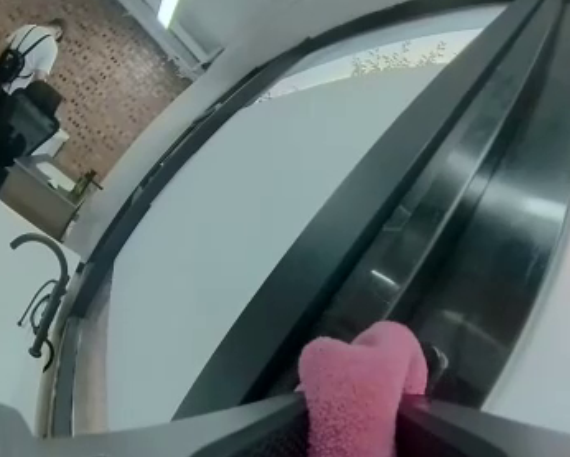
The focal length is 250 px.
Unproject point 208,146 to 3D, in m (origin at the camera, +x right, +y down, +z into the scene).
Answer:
(-0.406, -0.429, 1.336)

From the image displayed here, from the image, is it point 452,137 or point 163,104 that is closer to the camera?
point 452,137

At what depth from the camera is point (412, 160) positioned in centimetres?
18.5

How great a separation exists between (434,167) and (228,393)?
0.791 feet

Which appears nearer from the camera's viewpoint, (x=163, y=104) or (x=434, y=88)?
(x=434, y=88)

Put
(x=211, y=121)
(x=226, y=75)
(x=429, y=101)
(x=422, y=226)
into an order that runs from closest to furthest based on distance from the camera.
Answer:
(x=422, y=226), (x=429, y=101), (x=211, y=121), (x=226, y=75)

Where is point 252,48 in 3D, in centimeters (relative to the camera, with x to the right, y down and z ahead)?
(-34.1, -152.5, 201.1)

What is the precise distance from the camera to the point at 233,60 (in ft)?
7.060

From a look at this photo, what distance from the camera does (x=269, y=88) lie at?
4.670 feet

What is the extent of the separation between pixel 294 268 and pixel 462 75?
0.284 m

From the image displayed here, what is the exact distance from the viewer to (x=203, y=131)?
1.494m

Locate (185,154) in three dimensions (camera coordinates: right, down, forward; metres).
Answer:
(-0.591, -0.436, 1.498)

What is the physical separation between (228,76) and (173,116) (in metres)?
0.571

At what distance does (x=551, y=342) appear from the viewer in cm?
9.3

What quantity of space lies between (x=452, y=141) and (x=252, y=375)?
0.251m

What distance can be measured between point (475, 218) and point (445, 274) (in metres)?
0.055

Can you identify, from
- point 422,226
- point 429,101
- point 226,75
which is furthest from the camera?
point 226,75

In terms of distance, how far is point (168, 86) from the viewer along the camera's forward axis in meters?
2.787

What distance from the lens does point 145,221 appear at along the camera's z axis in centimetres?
130.0

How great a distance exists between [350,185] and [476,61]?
24.2cm

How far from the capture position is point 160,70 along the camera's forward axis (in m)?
2.684

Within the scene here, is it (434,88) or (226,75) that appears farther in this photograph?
(226,75)

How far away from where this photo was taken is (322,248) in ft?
0.615
